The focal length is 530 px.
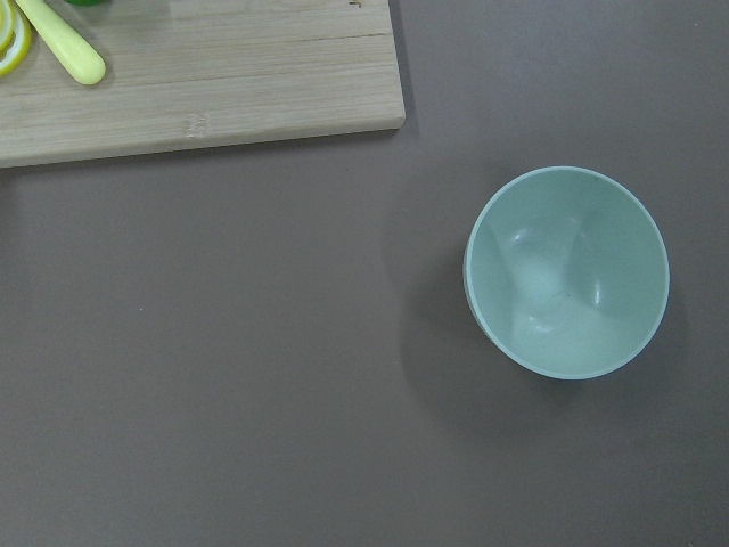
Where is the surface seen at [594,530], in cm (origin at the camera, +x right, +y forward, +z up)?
(16.2, 37.3, -17.9)

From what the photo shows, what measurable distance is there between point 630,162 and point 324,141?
0.235 metres

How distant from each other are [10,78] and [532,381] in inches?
16.01

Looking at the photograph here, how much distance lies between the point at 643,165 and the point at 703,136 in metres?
0.059

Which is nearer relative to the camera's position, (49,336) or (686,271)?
(49,336)

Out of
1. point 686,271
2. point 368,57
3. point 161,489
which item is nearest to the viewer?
point 161,489

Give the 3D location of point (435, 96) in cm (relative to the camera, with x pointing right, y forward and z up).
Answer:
(5.2, 39.3, 13.4)

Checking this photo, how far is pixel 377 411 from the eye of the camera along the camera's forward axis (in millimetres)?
364

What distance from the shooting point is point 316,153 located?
37.8 cm

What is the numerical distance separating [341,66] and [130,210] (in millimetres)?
175

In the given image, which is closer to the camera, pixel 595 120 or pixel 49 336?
pixel 49 336

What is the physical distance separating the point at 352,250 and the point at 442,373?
107mm

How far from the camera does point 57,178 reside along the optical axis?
1.165 ft

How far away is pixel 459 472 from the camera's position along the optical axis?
0.367 m

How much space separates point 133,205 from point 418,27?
0.243 metres

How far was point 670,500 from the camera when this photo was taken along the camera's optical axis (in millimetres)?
382

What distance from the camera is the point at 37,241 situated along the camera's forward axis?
1.146ft

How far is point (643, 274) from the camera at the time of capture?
13.90 inches

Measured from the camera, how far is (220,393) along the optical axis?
353 mm

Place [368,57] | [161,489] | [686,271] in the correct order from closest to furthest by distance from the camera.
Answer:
[161,489], [368,57], [686,271]

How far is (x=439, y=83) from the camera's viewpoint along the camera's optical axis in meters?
0.394

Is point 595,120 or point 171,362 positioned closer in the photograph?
point 171,362

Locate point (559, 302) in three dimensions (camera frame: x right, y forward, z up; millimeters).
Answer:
(141, 384, -19)
